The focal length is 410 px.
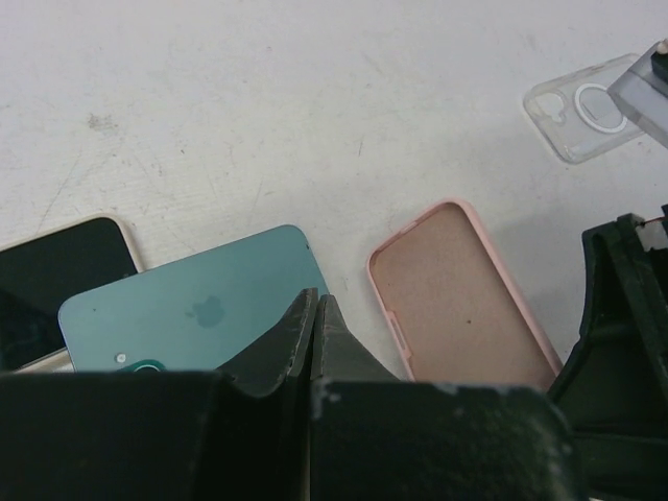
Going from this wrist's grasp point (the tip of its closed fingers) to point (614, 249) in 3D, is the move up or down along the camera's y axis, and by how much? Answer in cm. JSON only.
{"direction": "up", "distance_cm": 1.9}

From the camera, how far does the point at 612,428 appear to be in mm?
153

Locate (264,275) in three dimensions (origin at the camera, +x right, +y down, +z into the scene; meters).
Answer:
(-0.043, 0.013, 0.266)

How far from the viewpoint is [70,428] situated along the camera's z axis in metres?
0.032

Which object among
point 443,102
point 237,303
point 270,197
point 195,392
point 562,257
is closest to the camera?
point 195,392

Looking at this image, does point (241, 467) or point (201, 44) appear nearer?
point (241, 467)

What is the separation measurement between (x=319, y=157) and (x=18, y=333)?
8.54 inches

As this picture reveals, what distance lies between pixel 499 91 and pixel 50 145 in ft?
1.161

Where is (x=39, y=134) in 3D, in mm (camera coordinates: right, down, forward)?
(-197, -81, 272)

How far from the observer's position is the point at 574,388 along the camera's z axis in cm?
16.3

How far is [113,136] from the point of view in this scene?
28.1 centimetres

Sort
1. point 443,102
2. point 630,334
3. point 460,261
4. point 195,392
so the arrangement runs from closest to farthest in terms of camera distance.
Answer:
1. point 195,392
2. point 630,334
3. point 460,261
4. point 443,102

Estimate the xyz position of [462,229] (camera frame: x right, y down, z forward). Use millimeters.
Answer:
(69, -14, 216)

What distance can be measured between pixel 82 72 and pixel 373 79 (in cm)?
21.9

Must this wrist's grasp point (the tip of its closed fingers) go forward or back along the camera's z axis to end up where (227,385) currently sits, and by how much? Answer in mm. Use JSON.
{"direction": "back", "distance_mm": 109}

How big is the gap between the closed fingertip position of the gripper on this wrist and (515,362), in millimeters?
108

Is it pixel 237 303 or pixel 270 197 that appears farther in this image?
pixel 270 197

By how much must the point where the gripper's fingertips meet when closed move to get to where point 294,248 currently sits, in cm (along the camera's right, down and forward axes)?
(-2.0, -2.1, 12.6)

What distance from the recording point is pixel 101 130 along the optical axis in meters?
0.281

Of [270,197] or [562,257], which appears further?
[562,257]

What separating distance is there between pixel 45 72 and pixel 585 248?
1.154 ft

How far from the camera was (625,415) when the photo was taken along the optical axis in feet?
0.489

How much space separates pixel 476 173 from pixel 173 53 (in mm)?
253

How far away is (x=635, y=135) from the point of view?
1.206 ft

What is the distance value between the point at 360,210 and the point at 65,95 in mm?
223

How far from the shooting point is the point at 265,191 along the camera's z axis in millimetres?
288

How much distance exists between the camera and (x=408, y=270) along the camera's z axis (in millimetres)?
245
